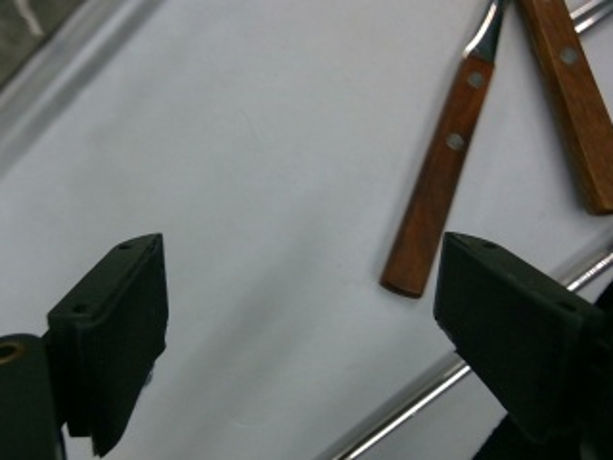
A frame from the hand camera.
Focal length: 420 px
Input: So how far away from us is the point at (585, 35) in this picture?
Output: 18.3 cm
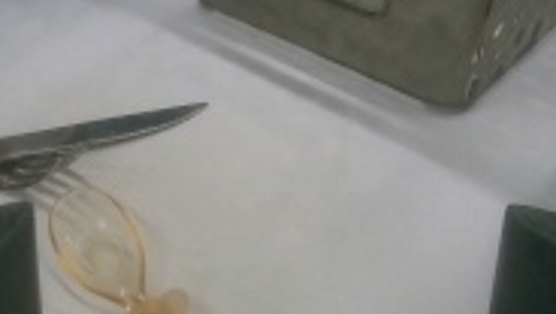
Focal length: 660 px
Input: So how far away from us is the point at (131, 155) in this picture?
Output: 25.6 cm
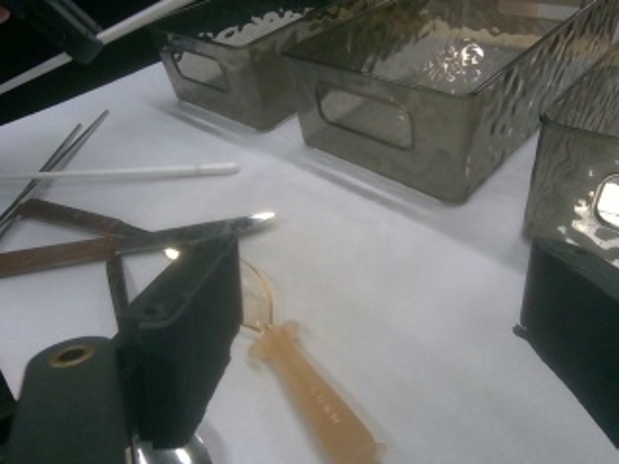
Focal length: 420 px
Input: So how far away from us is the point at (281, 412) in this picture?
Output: 18.9 cm
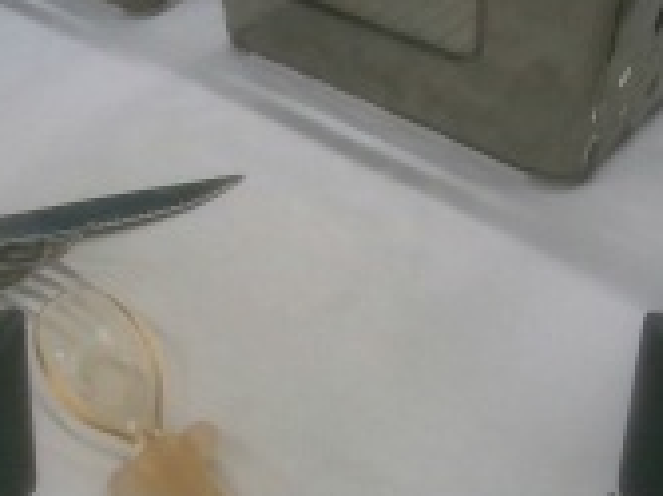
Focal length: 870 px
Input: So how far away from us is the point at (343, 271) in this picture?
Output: 24.3 cm
